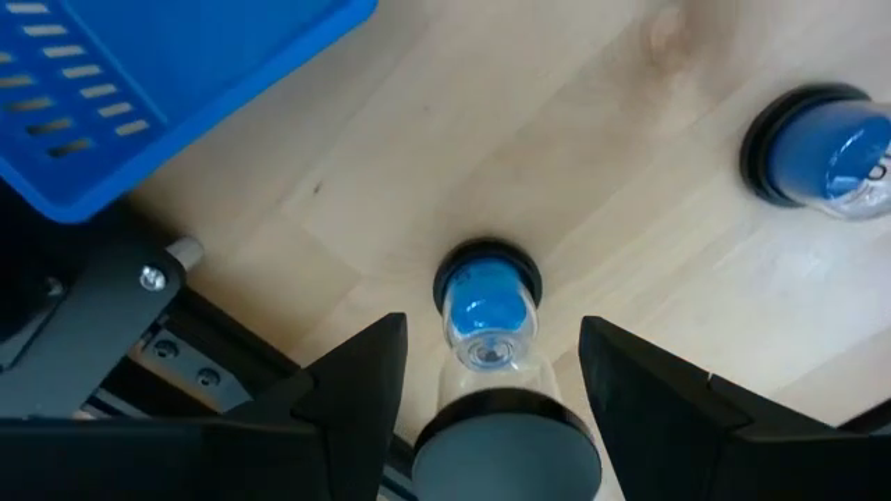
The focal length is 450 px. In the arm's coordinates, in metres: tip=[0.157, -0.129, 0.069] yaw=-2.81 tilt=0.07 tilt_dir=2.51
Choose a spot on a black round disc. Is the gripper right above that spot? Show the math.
Black round disc: at (802, 98)
Spot straight below the gripper: (466, 221)
Offset right in the image ≈ 0.121 m
Offset up in the image ≈ 0.048 m
Image right, in the arm's axes = (cos(yaw), sin(yaw)) = (cos(-2.81), sin(-2.81)) = (-0.946, -0.326)
Image up, in the arm's axes = (-sin(yaw), cos(yaw)) = (0.326, -0.946)
Move = offset right × image right + offset up × image up = 0.121 × (-0.946, -0.326) + 0.048 × (0.326, -0.946) = (-0.099, -0.085) m
Target = tip + move = (0.157, -0.129) + (-0.099, -0.085) = (0.058, -0.214) m
Distance to move = √((-0.099)² + (-0.085)²) = 0.130 m
Lined up (within 0.02 m)? 0.130 ≥ 0.02, so no
